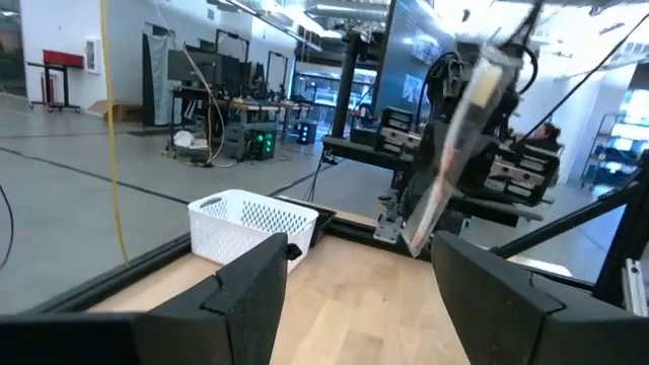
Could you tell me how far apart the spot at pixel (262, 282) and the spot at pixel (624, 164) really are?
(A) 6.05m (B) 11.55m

(A)

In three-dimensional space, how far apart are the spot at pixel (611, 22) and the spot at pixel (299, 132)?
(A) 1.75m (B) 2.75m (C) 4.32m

(C)

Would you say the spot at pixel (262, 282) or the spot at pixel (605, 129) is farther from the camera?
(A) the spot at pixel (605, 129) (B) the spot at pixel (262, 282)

(A)

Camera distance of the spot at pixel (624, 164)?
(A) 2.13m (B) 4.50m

(B)

